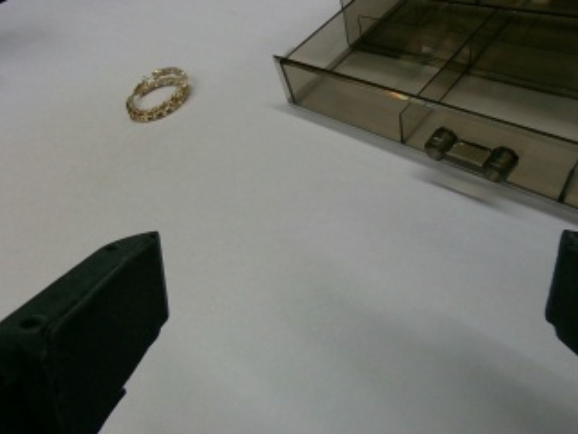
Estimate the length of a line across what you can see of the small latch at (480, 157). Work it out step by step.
Actual span ≈ 3.4 cm
Edges: (430, 138), (512, 169)
Span in the image = √((512 - 430)² + (169 - 138)²) = 88 px
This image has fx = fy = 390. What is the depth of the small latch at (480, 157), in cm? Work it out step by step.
Distance from the camera = focal length · actual span / span in the image = 390 · 3.4 / 88 = 15.1 cm
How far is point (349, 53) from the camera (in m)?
0.248
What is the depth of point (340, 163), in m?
0.191
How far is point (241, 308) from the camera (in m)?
0.152
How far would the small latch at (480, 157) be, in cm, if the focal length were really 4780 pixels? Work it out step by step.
Distance from the camera = focal length · actual span / span in the image = 4780 · 3.4 / 88 = 184.7 cm
